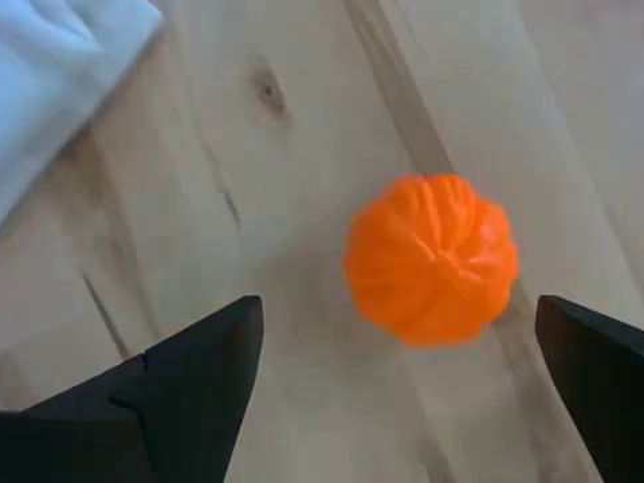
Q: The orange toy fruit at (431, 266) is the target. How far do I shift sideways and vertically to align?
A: 0.2 inches to the right / 0.3 inches up
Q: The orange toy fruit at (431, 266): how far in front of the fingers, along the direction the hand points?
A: about 0.4 inches
